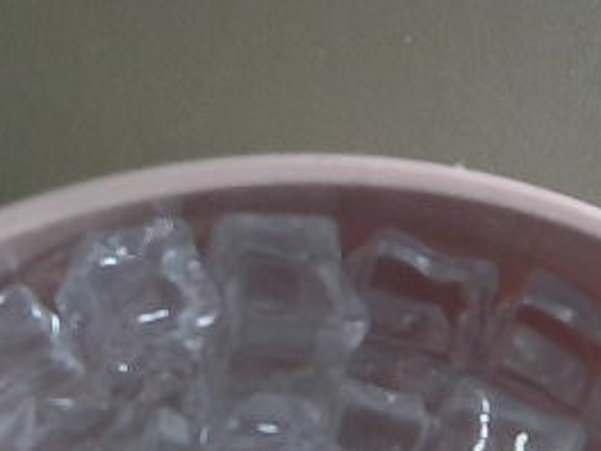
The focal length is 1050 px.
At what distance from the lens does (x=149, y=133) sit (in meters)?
0.219

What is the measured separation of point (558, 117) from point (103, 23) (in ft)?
0.315

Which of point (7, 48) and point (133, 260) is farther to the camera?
point (7, 48)

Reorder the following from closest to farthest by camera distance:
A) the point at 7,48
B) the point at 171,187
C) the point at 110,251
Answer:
the point at 171,187 < the point at 110,251 < the point at 7,48

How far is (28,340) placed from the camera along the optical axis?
0.560ft

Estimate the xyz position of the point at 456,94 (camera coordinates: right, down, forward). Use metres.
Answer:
(0.033, -0.027, 0.218)

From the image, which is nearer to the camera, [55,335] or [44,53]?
[55,335]

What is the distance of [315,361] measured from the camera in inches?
6.90

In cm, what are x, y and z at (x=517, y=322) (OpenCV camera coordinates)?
(3.7, 1.6, 17.7)

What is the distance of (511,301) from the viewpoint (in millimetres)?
177

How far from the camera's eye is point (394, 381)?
0.584 ft

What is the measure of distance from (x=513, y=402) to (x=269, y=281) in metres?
0.046

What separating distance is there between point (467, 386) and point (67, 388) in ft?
0.214

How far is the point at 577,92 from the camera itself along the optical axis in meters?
0.218

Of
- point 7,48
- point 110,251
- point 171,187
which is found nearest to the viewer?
point 171,187

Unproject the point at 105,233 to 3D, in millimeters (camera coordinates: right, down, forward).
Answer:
(-29, 1, 162)

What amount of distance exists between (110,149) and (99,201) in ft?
0.315

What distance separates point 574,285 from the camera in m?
0.170

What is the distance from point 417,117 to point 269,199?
0.208 ft

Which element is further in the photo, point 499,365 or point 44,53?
point 44,53

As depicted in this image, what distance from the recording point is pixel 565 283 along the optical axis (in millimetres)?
172

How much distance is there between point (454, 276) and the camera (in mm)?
177

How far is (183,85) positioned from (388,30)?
44 millimetres
